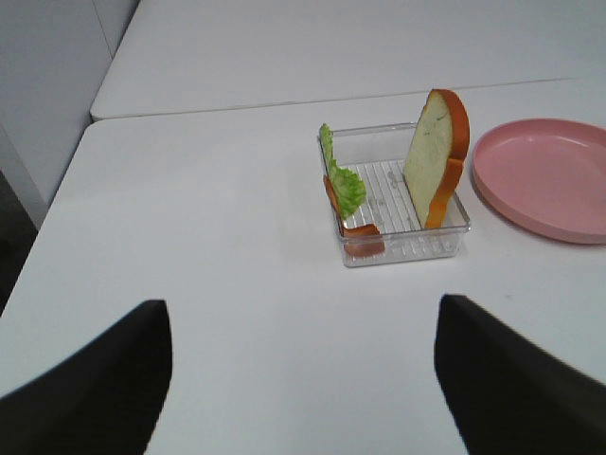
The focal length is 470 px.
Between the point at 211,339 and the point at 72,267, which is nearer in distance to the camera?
the point at 211,339

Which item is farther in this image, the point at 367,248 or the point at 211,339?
the point at 367,248

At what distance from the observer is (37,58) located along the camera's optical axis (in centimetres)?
60.4

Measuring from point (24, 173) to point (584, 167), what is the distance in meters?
0.69

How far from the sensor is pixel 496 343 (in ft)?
0.30

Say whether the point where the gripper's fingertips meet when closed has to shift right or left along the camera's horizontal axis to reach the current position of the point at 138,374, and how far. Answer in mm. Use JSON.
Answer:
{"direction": "left", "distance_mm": 34}

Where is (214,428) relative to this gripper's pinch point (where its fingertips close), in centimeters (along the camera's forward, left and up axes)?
(25.9, 7.0, -14.7)

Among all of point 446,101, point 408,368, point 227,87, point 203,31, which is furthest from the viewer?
point 203,31

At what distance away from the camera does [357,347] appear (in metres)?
0.43

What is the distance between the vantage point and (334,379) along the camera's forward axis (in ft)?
1.33

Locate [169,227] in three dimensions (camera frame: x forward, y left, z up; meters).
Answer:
(0.552, 0.156, -0.024)

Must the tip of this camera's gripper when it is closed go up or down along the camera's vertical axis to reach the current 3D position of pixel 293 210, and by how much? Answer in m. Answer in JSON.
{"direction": "up", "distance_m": 0.027}

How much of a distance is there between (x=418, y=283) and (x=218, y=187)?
278mm

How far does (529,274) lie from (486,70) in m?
0.44

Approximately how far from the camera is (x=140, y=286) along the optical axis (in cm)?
48.9

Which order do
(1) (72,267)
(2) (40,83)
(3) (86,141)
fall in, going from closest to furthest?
(1) (72,267), (2) (40,83), (3) (86,141)

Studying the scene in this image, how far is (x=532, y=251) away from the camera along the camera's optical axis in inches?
19.79

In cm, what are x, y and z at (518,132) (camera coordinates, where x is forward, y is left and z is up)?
(62.8, -29.0, 9.9)

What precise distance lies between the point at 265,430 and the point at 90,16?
2.366 ft

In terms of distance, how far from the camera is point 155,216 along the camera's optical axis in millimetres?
565

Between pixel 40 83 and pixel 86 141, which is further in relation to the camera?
pixel 86 141

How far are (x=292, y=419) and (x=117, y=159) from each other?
1.435 feet

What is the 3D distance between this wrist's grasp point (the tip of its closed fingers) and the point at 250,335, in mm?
336

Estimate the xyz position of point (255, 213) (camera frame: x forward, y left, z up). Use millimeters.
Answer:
(562, 56, -8)

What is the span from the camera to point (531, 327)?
17.17 inches

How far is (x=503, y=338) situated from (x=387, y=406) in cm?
32.6

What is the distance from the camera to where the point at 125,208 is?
0.58 m
